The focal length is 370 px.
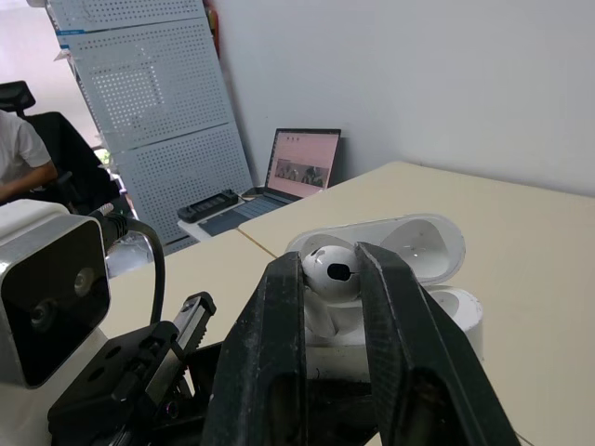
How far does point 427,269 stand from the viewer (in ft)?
0.371

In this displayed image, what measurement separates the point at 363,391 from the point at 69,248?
0.097 meters

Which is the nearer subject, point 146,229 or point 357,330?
point 357,330

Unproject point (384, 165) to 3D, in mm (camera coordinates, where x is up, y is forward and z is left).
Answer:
(141, 846, -200)

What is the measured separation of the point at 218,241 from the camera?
0.660 metres

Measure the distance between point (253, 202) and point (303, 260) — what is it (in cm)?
106.3

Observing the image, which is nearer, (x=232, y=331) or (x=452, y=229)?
(x=232, y=331)

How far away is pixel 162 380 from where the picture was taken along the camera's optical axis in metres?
0.125

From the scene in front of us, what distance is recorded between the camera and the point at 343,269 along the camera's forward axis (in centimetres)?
9.6

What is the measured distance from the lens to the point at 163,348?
13.0 centimetres

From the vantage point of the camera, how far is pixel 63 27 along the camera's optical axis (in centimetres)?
104.1

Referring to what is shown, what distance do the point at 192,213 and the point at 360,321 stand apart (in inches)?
41.78

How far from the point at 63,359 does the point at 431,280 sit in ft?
0.365

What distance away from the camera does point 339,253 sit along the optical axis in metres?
0.098

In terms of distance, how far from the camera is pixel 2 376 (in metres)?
0.097

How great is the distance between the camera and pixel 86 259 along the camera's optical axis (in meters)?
0.113

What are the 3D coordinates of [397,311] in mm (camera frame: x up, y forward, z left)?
(-16, 67, -18)

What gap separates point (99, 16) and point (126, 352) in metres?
1.283

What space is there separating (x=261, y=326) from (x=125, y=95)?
131.2 centimetres

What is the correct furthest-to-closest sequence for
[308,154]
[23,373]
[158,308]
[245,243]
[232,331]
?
[308,154] → [245,243] → [158,308] → [23,373] → [232,331]

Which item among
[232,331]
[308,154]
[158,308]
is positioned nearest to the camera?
[232,331]

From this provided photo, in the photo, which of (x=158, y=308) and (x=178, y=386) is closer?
(x=178, y=386)

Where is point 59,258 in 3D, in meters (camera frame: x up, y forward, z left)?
(-0.009, 0.103, 0.069)
